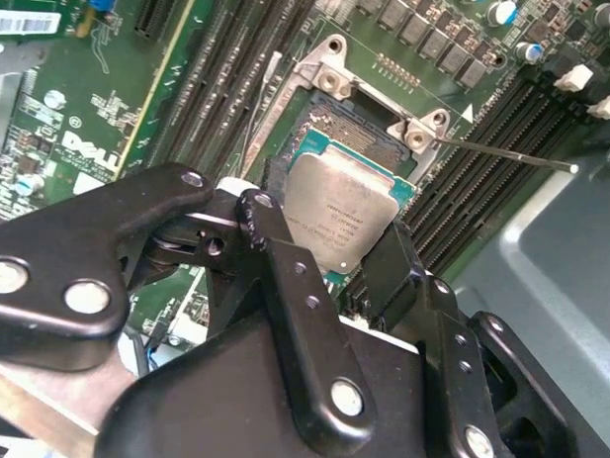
Estimate the distance between the camera and the cpu at (x=341, y=205).
14.2 centimetres
Can you tell me whether the spot at pixel (x=386, y=437) or the spot at pixel (x=327, y=30) is closer to the camera?
The spot at pixel (x=386, y=437)
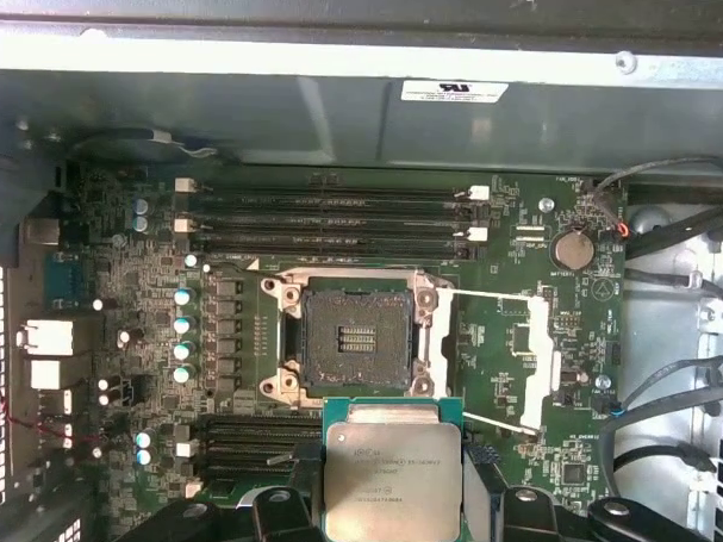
Estimate the distance between the camera and the cpu at (x=393, y=483).
14.3 centimetres
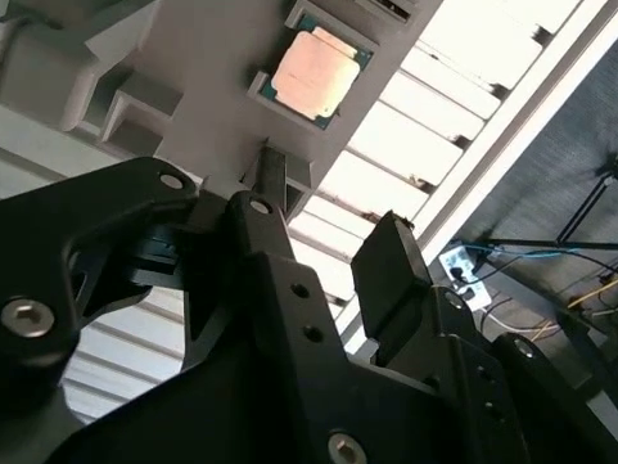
Estimate the distance between the camera and the cpu at (x=316, y=70).
29.8 centimetres
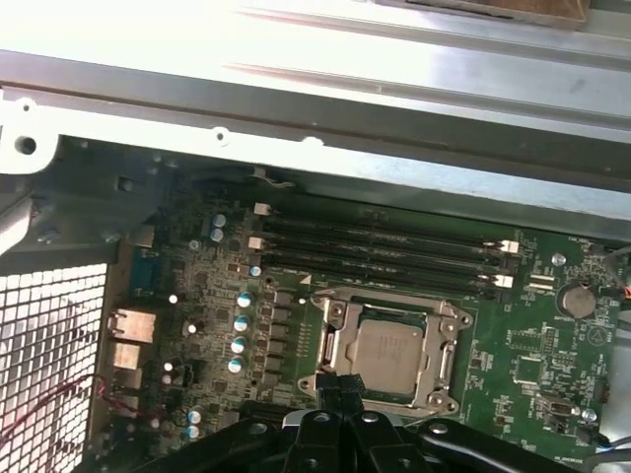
Estimate the distance between the camera and the spot at pixel (x=407, y=170).
9.8 centimetres
